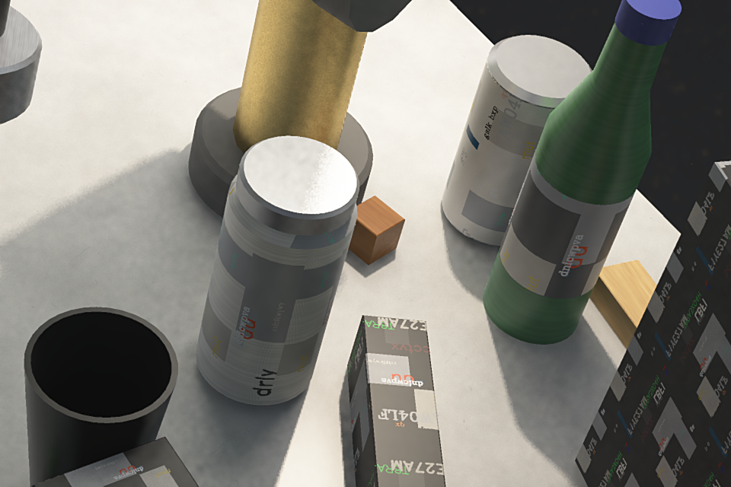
point x=361, y=98 depth from viewpoint = 44.6 inches
the can at x=506, y=131 camera depth = 39.0 inches
shallower of the jar at x=276, y=269 and point x=673, y=231 = the jar at x=276, y=269
the bottle at x=580, y=183 camera distance = 36.0 inches
farther from camera (point x=174, y=5 vs the cup at x=94, y=383) = point x=174, y=5
farther from lens, point x=729, y=439 or point x=505, y=117 = point x=505, y=117
the cup at x=94, y=383 distance from the bottle at x=580, y=183 = 11.1 inches
point x=367, y=352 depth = 35.7 inches
